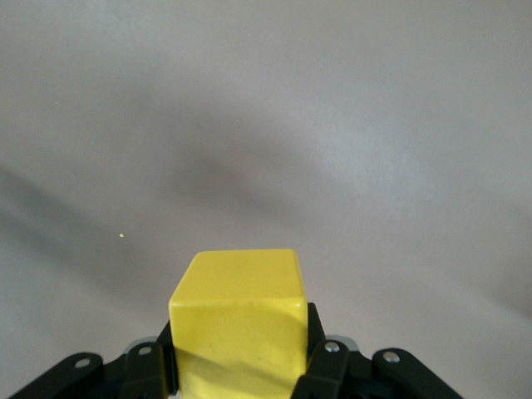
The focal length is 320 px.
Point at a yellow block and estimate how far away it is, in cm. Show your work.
Location: (237, 305)
Opposite edges: (170, 324), (307, 324)
Span in the image = 307 - 170 = 137 px
Real span ≈ 5.0 cm
Distance = focal length × real span / span in the image = 320 × 5.0 / 137 = 11.7 cm
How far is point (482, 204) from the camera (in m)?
0.347
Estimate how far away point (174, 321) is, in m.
0.117
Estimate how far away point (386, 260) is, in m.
0.369
